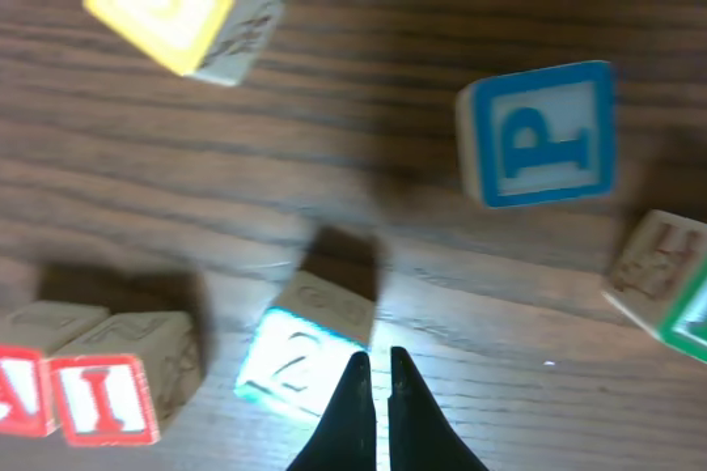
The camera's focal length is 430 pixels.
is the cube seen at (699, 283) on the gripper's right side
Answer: Yes.
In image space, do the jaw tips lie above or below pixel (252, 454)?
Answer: The jaw tips appear above pixel (252, 454) in the picture.
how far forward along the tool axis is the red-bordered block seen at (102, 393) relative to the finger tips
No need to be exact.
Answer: About 0.02 m, forward only.
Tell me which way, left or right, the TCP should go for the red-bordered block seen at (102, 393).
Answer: That's left.
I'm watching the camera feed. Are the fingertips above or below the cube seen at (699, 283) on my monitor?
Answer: The fingertips appear below the cube seen at (699, 283) in the camera image.
